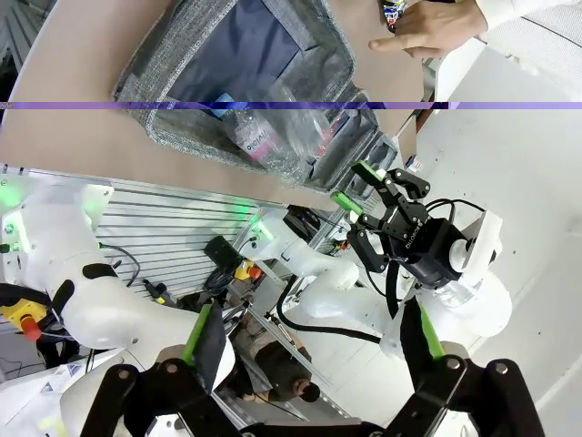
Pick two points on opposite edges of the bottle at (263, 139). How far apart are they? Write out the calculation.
Physical size ≈ 5.0 cm
Edge pixels: (248, 155), (274, 129)
Size in the image = √((274 - 248)² + (155 - 129)²) = 37 px
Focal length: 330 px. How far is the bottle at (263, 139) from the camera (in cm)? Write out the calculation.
Depth = focal length · physical size / size in the image = 330 · 5.0 / 37 = 44.6 cm
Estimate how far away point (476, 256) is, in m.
0.314
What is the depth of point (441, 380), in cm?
8.4
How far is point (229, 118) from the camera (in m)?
0.421
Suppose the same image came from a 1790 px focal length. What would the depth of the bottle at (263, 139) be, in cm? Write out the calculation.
Depth = focal length · physical size / size in the image = 1790 · 5.0 / 37 = 241.9 cm
